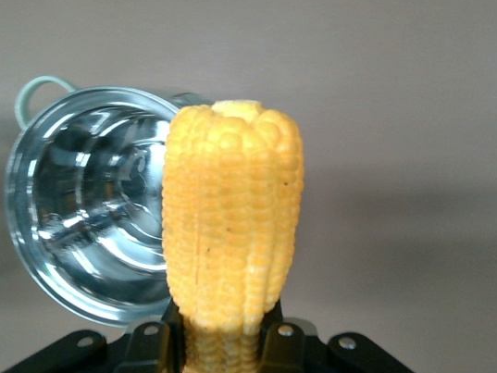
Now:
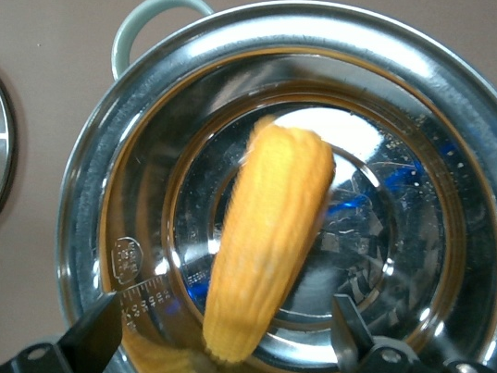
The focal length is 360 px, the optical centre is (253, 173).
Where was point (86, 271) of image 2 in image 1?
[30, 237]
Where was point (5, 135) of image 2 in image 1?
out of view
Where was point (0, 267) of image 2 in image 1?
out of view
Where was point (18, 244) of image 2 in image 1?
out of view
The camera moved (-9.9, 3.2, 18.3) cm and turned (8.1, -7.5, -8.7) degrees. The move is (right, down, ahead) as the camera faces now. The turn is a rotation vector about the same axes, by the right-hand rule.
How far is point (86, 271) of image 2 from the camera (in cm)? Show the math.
Match in image 1: (30, 237)
Lens distortion: small
Without the rotation = (30, 237) rotated by (-8.1, 7.5, 8.7) degrees = (75, 254)
Parallax in y = 254 - 271 = -17 px
Pixels from centre = 254 - 173 = 81 px
Depth = (focal length * move down - pixels from centre * move ahead) / parallax = (360 * 3.2 - 81 * 18.3) / (-17) = (1152 - 1482.3) / (-17) = -330.3 / (-17) = 19.4 cm
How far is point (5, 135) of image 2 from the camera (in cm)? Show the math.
Match in image 1: out of view, so can't triangulate
Depth by eye ≈ 38.4 cm
